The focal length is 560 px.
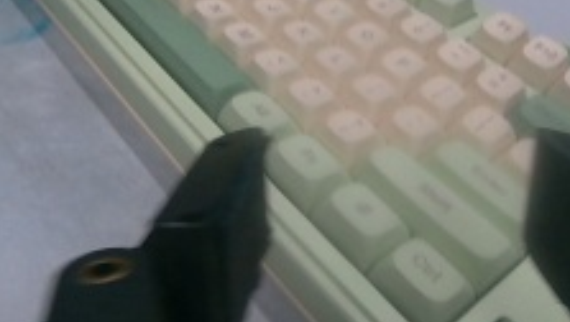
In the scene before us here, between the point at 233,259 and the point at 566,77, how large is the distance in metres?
0.157

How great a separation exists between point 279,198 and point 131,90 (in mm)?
73

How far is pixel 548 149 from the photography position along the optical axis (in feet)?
0.305

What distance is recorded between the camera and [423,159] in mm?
168

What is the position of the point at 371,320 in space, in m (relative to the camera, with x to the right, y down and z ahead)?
(0.022, 0.039, 0.136)

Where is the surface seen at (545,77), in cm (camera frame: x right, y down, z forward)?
(9.5, -3.0, 19.1)

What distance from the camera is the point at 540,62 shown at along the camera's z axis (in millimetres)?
192

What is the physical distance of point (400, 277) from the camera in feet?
0.447

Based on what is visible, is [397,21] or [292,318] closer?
[292,318]

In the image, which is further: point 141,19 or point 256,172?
point 141,19

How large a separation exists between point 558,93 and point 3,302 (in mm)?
184

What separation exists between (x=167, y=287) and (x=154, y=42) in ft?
0.462

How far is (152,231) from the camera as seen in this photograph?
0.074 m

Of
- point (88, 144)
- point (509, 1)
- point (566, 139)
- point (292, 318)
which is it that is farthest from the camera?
point (509, 1)

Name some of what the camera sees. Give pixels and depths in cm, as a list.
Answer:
- bottom-row keys (428, 277): 13.5 cm

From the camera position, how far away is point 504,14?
0.687ft

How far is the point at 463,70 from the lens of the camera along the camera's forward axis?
19.0 centimetres

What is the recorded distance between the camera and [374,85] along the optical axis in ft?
0.604
